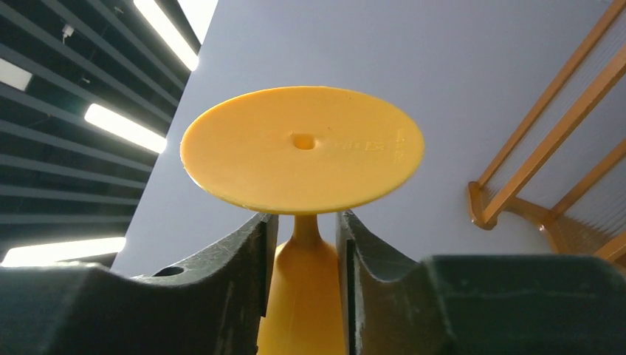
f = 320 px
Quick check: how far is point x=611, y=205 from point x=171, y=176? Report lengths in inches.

29.1 inches.

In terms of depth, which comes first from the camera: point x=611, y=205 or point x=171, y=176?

Point x=611, y=205.

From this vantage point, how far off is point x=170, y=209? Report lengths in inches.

23.7 inches.

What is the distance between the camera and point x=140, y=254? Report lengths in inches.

23.8 inches.

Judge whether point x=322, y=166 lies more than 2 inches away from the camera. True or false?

True.

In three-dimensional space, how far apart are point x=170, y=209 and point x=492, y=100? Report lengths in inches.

24.5 inches.

